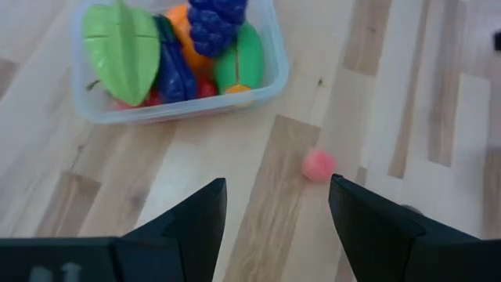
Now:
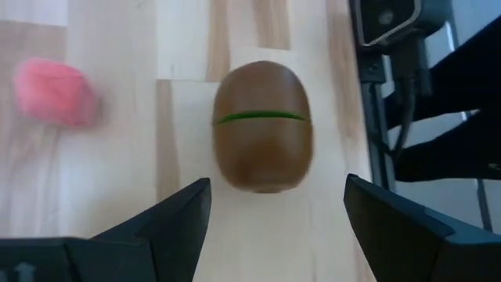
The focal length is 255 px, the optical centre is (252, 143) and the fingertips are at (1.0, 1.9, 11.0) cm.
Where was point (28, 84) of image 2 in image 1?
[314, 160]
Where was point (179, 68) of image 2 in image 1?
[373, 163]
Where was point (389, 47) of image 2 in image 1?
out of view
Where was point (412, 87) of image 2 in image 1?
out of view
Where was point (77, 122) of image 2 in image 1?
[322, 181]
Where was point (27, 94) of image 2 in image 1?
[313, 165]
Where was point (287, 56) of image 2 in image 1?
[447, 170]
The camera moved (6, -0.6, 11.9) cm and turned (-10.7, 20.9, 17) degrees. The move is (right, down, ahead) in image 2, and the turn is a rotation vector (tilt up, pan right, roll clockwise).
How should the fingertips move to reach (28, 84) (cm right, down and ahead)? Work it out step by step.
In image 1: (314, 160)
Lens distortion: small
Without the rotation = (314, 160) rotated by (10.7, -20.9, -17) degrees = (216, 108)
Parallax in x = 216 − 28 = 188 px
Pixels from centre = 216 − 252 = -36 px
Depth = (focal length × move right − pixels from centre × move ahead) / parallax = (255 × 6 − (-36) × 11.9) / 188 = (1530 − (-428.4)) / 188 = 1958.4 / 188 = 10.4 cm
Right of the camera ≈ -9.3 cm
Down from the camera ≈ -2.4 cm
From the fingertips = (right, down, depth) − fingertips = (-9.3, -2.4, 10.4) − (1.0, 1.9, 11.0) = (-10.3, -4.3, -0.6) cm
Between the fingers? no
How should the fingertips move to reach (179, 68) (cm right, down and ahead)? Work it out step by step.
In image 1: (373, 163)
Lens distortion: small
Without the rotation = (373, 163) rotated by (10.7, -20.9, -17) degrees = (268, 95)
Parallax in x = 268 − 179 = 89 px
Pixels from centre = 268 − 252 = 16 px
Depth = (focal length × move right − pixels from centre × move ahead) / parallax = (255 × 6 − 16 × 11.9) / 89 = (1530 − 190.4) / 89 = 1339.6 / 89 = 15.1 cm
Right of the camera = (x − centre x) × depth / focal length = (179 − 252) × 15.1 / 255 = -4.3 cm
Down from the camera = (y − centre y) × depth / focal length = (68 − 143) × 15.1 / 255 = -4.4 cm
From the fingertips = (right, down, depth) − fingertips = (-4.3, -4.4, 15.1) − (1.0, 1.9, 11.0) = (-5.3, -6.3, 4.1) cm
Between the fingers? no
